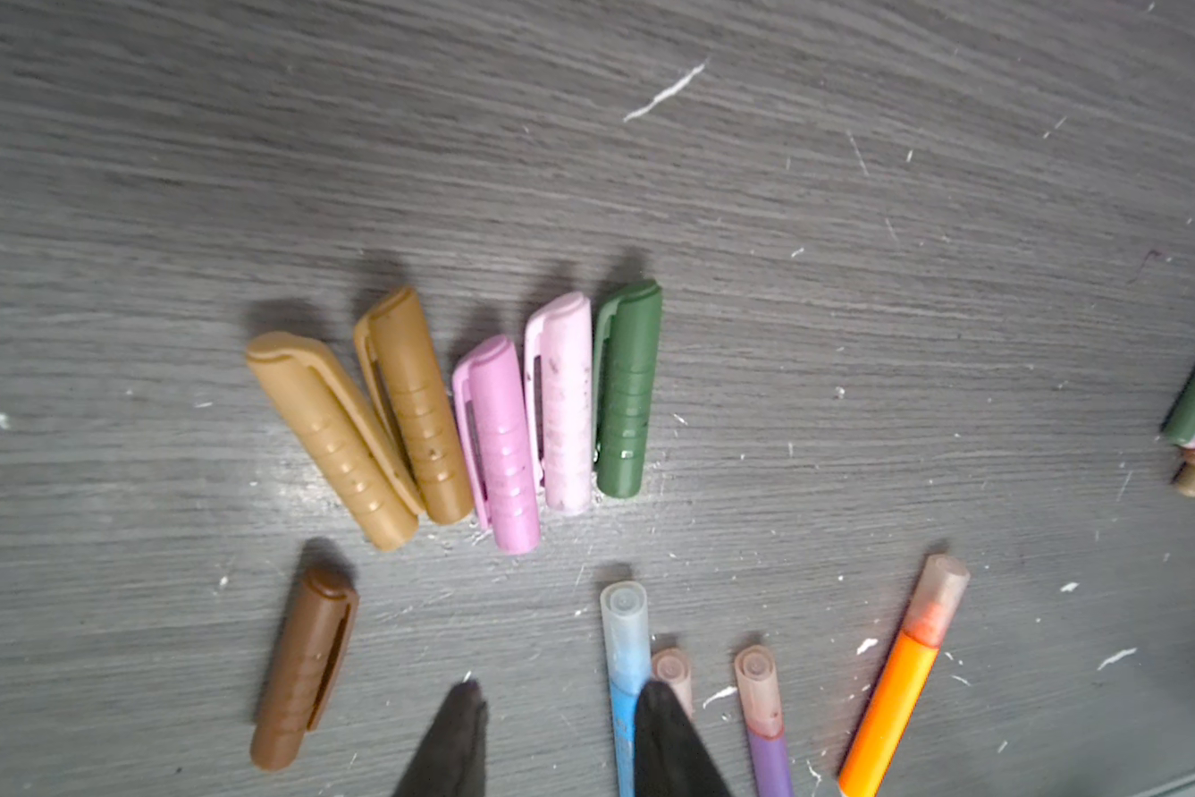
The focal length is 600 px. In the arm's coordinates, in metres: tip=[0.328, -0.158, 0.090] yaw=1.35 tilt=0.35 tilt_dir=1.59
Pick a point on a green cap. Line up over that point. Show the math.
Green cap: at (626, 337)
Going straight down, the gripper lands at: (459, 493)
Gap right in the picture ≈ 0.045 m
Gap up in the picture ≈ 0.034 m
Picture right, in the arm's axes = (cos(yaw), sin(yaw)) = (cos(1.35), sin(1.35)) = (0.219, 0.976)
Picture up, in the arm's axes = (-sin(yaw), cos(yaw)) = (-0.976, 0.219)
Move = gap right · picture right + gap up · picture up = 0.045 · (0.219, 0.976) + 0.034 · (-0.976, 0.219) = (-0.023, 0.051) m
Goal = tip + move = (0.328, -0.158) + (-0.023, 0.051) = (0.305, -0.107) m
Distance to move = √((-0.023)² + 0.051²) = 0.056 m
Lined up to begin with (within 0.02 m)? 0.056 ≥ 0.02, so no
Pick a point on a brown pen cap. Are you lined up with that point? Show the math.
Brown pen cap: at (328, 601)
Going straight down, the gripper lands at: (459, 493)
Gap right in the picture ≈ -0.036 m
Gap up in the picture ≈ -0.024 m
Picture right, in the arm's axes = (cos(yaw), sin(yaw)) = (cos(1.35), sin(1.35)) = (0.219, 0.976)
Picture up, in the arm's axes = (-sin(yaw), cos(yaw)) = (-0.976, 0.219)
Move = gap right · picture right + gap up · picture up = -0.036 · (0.219, 0.976) + (-0.024) · (-0.976, 0.219) = (0.016, -0.040) m
Goal = tip + move = (0.328, -0.158) + (0.016, -0.040) = (0.344, -0.198) m
Distance to move = √(0.016² + (-0.040)²) = 0.043 m
Lined up (within 0.02 m)? 0.043 ≥ 0.02, so no
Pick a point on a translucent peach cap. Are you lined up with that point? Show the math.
Translucent peach cap: at (757, 668)
Going straight down, the gripper lands at: (459, 493)
Gap right in the picture ≈ 0.112 m
Gap up in the picture ≈ -0.104 m
Picture right, in the arm's axes = (cos(yaw), sin(yaw)) = (cos(1.35), sin(1.35)) = (0.219, 0.976)
Picture up, in the arm's axes = (-sin(yaw), cos(yaw)) = (-0.976, 0.219)
Move = gap right · picture right + gap up · picture up = 0.112 · (0.219, 0.976) + (-0.104) · (-0.976, 0.219) = (0.126, 0.087) m
Goal = tip + move = (0.328, -0.158) + (0.126, 0.087) = (0.454, -0.071) m
Distance to move = √(0.126² + 0.087²) = 0.153 m
Lined up (within 0.02 m)? 0.153 ≥ 0.02, so no
